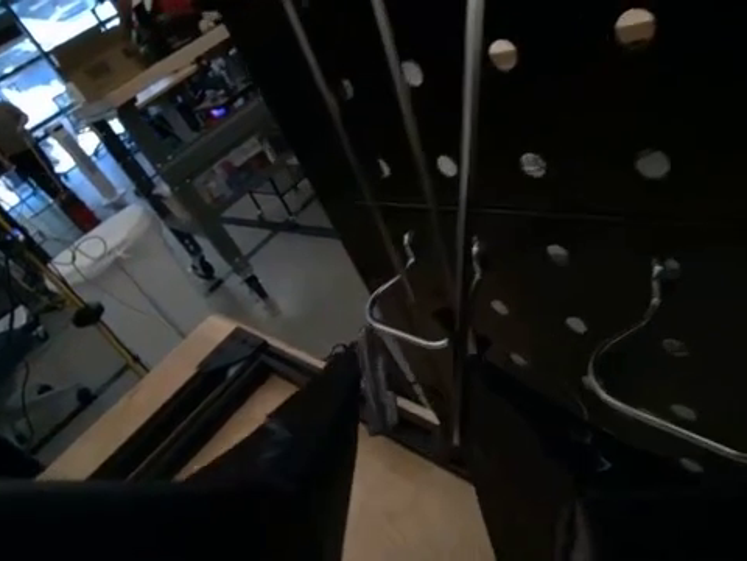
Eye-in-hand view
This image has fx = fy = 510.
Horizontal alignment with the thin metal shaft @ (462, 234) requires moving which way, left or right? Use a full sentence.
In the photo, the thin metal shaft @ (462, 234) is found to the right of the gripper.
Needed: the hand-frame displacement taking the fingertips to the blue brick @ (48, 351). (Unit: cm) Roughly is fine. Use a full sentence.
This image doesn't seem to have a blue brick in it.
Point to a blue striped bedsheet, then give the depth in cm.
I can't tell, because I don't see any blue striped bedsheet.
